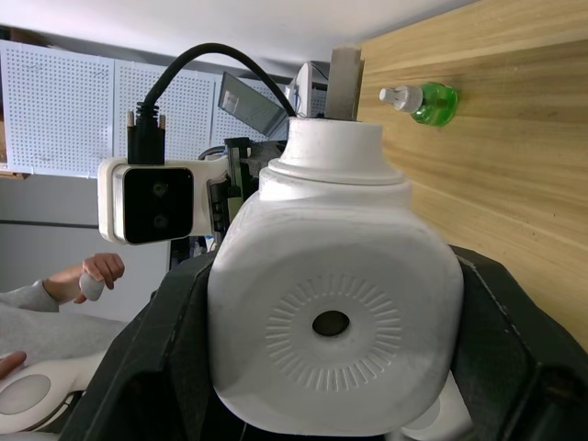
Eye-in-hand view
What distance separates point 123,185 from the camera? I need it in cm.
About 18.4 cm
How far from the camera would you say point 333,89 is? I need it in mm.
About 82 mm
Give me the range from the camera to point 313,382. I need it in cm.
About 8.2 cm
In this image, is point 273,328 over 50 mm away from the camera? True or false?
True
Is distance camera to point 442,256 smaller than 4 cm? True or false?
False
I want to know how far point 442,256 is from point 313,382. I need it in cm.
About 4.0 cm
